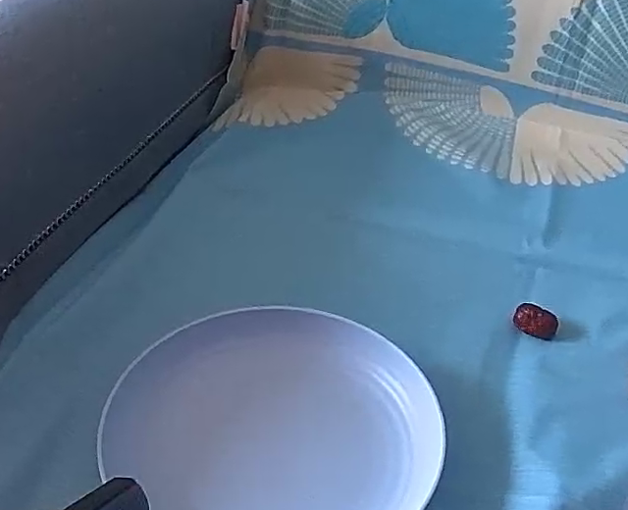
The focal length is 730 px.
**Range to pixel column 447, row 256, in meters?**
0.552 m

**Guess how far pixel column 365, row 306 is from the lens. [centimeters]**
51.2 cm

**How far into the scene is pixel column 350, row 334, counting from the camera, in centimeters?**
46.0 cm

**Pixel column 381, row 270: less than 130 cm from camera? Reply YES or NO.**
YES

